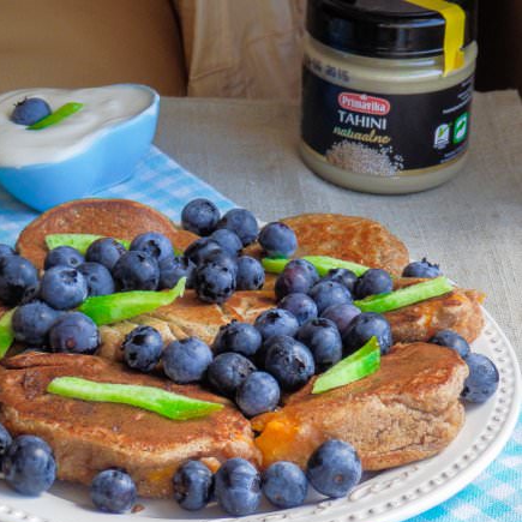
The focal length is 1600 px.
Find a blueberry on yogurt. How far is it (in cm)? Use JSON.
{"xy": [30, 111], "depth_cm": 63.6}
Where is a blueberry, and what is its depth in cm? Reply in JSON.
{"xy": [29, 466], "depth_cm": 42.7}
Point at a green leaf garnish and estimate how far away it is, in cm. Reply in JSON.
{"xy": [135, 397], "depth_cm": 44.3}
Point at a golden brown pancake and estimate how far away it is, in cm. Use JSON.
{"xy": [114, 423], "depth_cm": 43.7}
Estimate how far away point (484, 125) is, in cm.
70.7
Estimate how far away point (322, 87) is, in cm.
62.9
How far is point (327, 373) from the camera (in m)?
0.450
